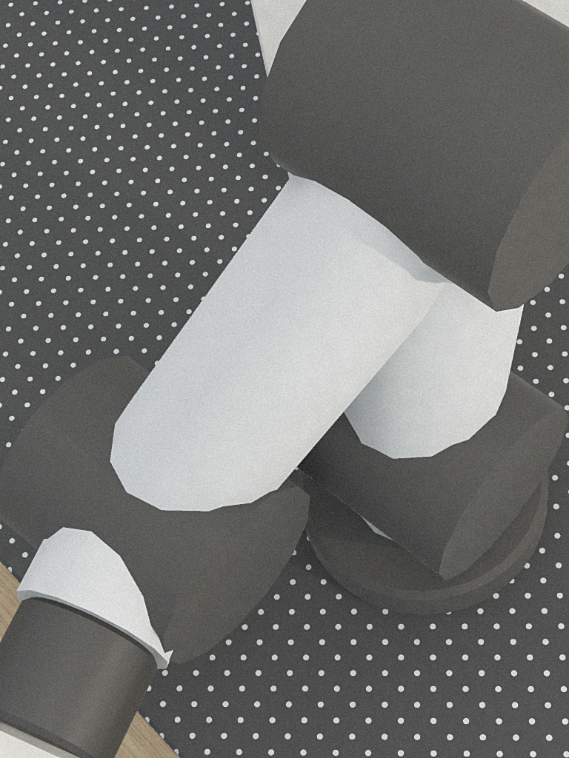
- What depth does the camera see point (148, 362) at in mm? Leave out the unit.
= 1002
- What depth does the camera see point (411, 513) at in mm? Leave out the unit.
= 801
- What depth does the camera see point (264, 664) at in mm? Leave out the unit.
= 910
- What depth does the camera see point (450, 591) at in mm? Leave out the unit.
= 881
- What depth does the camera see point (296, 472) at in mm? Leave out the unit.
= 958
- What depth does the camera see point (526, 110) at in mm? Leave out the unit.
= 587
